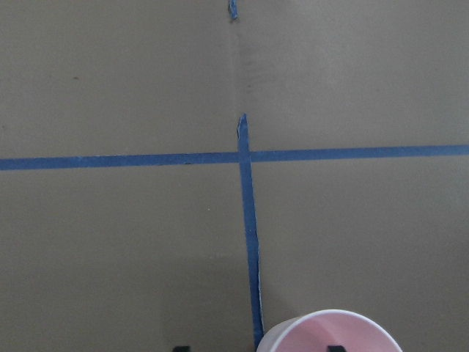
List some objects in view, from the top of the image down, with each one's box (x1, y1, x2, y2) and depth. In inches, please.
blue tape: [238, 114, 264, 349]; 10.5 in
blue tape: [251, 144, 469, 162]; 12.1 in
blue tape: [0, 153, 238, 170]; 11.3 in

